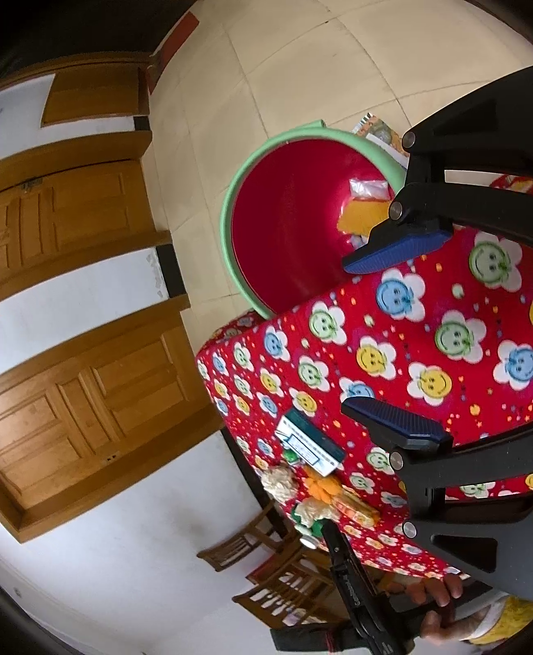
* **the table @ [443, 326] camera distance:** 14.7 centimetres
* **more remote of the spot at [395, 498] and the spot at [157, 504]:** The spot at [157, 504]
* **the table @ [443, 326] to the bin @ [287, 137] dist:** 22.0 centimetres
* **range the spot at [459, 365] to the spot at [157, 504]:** 190.6 centimetres
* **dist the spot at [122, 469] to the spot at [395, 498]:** 169.1 centimetres
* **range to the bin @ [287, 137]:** 19.5 centimetres
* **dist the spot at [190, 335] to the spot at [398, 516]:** 170.6 centimetres
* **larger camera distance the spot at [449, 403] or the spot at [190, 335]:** The spot at [190, 335]
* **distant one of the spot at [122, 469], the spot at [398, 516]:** The spot at [122, 469]
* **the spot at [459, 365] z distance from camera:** 14.7 centimetres
